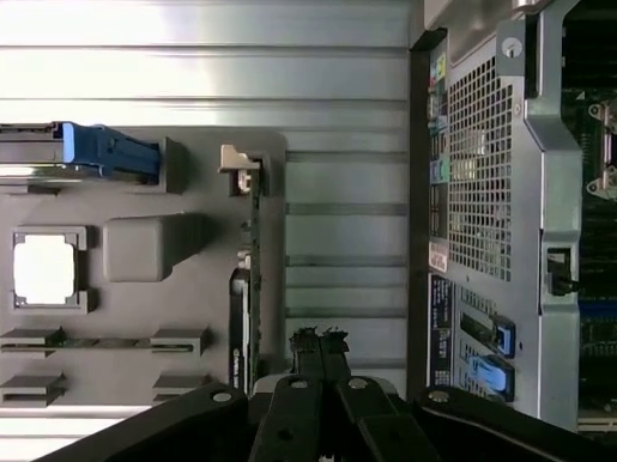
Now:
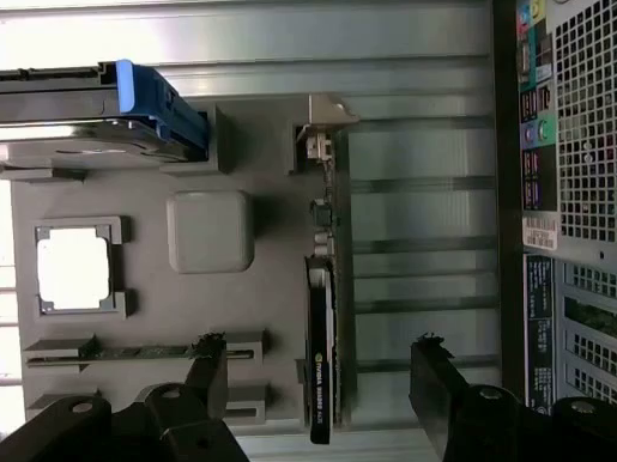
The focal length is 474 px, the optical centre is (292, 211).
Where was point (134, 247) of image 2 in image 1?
[98, 252]
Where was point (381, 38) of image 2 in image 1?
[317, 82]
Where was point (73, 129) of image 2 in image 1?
[32, 170]
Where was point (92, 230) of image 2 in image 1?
[62, 237]
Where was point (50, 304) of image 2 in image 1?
[23, 299]
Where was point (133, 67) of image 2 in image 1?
[74, 129]
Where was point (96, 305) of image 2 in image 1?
[62, 301]
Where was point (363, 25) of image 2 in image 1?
[302, 71]
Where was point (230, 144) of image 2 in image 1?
[183, 168]
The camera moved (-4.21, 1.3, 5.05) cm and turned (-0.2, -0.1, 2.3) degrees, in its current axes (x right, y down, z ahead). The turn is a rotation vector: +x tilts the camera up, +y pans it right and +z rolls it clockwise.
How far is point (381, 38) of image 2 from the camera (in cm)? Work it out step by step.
Match in image 1: (317, 82)
Lens distortion: small
With the camera's turn undone = (317, 82) rotated by (0.2, 0.1, -2.3) degrees = (313, 79)
Shift in x = 313 - 381 = -68 px
Pixels from centre = 313 - 292 = 21 px
Depth = (focal length * move right - pixels from centre * move ahead) / shift = (474 * (-4.21) - 21 * 5.05) / (-68) = (-1995.54 - 106.05) / (-68) = -2101.59 / (-68) = 30.9 cm
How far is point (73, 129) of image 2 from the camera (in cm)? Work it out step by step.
Match in image 1: (32, 170)
Lens distortion: small
With the camera's turn undone = (32, 170) rotated by (0.2, 0.1, -2.3) degrees = (32, 179)
Shift in y = 179 - 129 = 50 px
Pixels from centre = 179 - 211 = -32 px
Depth = (focal length * move down - pixels from centre * move ahead) / shift = (474 * 1.3 - (-32) * 5.05) / 50 = (616.2 - (-161.6)) / 50 = 777.8 / 50 = 15.6 cm
